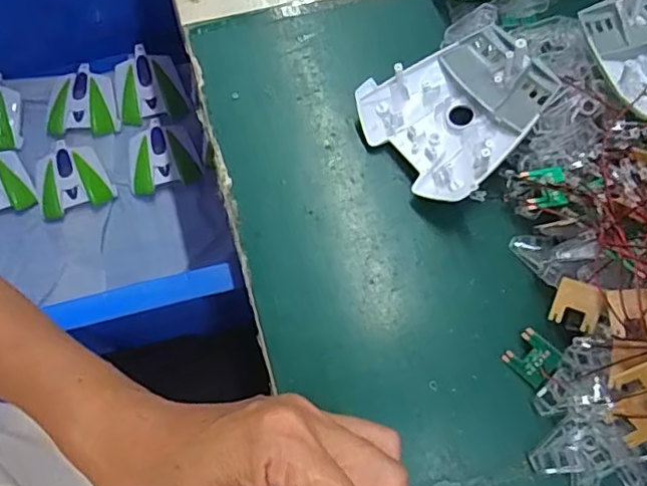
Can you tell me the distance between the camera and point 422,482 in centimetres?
32.5

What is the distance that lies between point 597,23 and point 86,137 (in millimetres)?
662

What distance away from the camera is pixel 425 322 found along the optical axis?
0.354m

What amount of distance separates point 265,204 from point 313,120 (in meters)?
0.067

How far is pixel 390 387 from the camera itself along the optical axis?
0.344 metres

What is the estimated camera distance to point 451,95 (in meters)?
0.386

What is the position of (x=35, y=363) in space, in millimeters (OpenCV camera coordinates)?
(-124, 52, 257)

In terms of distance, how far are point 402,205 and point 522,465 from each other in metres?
0.169

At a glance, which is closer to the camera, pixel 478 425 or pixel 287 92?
pixel 478 425

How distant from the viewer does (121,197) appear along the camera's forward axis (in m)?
0.794

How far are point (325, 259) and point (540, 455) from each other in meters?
0.167

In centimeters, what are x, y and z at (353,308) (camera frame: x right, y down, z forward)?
(1.8, 4.0, 35.7)

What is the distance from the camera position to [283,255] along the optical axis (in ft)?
1.212

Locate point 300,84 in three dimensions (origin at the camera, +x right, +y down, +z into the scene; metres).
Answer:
(-0.016, -0.109, 0.408)

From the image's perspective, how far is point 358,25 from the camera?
0.423 m

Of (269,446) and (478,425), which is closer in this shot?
(269,446)

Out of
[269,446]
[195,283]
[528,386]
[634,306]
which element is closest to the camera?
[269,446]

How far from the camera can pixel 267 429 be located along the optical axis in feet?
0.706

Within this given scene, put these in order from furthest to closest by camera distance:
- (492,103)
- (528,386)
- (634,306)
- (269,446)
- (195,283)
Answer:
(195,283) > (492,103) > (528,386) > (634,306) > (269,446)

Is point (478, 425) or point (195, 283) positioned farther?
point (195, 283)

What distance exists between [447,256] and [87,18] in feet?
2.215

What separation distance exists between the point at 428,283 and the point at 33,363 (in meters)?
0.219

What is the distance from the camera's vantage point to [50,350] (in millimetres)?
264
